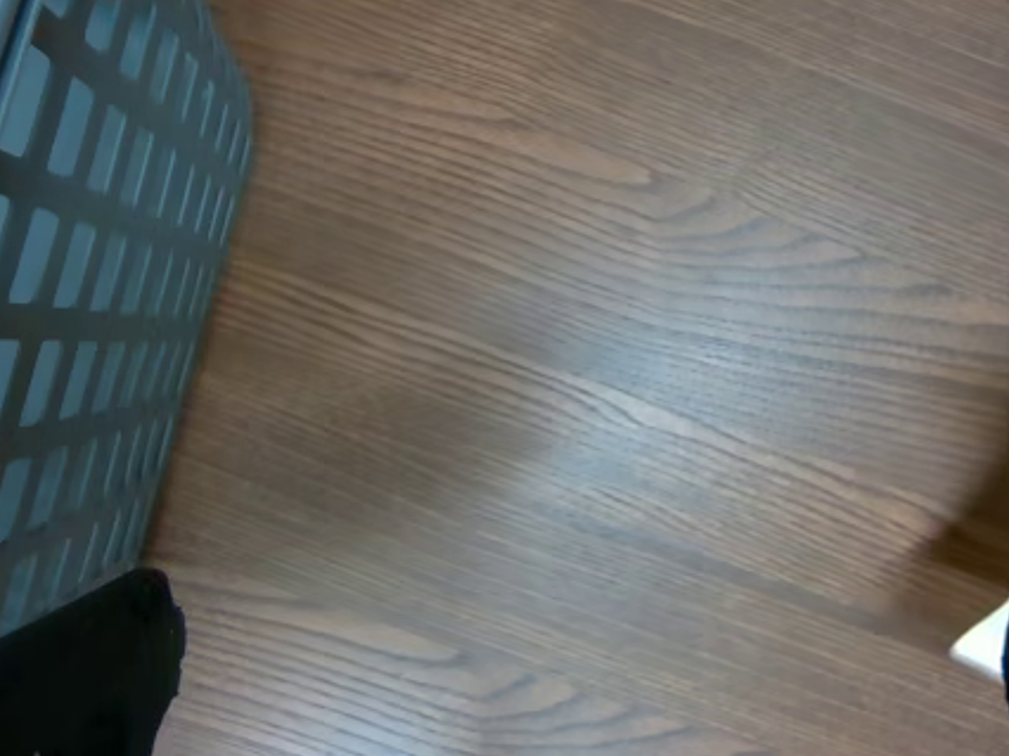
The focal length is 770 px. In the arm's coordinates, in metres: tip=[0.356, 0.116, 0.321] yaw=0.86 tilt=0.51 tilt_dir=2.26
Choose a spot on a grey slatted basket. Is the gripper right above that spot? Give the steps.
Grey slatted basket: at (22, 174)
Spot straight below the gripper: (498, 431)
Offset right in the picture ≈ -0.124 m
Offset up in the picture ≈ 0.079 m
Picture right, in the arm's axes = (cos(yaw), sin(yaw)) = (cos(0.86), sin(0.86)) = (0.652, 0.758)
Picture up, in the arm's axes = (-sin(yaw), cos(yaw)) = (-0.758, 0.652)
Move = offset right × picture right + offset up × picture up = -0.124 × (0.652, 0.758) + 0.079 × (-0.758, 0.652) = (-0.141, -0.042) m
New position = tip + move = (0.356, 0.116) + (-0.141, -0.042) = (0.215, 0.074) m
Distance to move = √((-0.141)² + (-0.042)²) = 0.147 m
Lined up (within 0.02 m)? 0.147 ≥ 0.02, so no
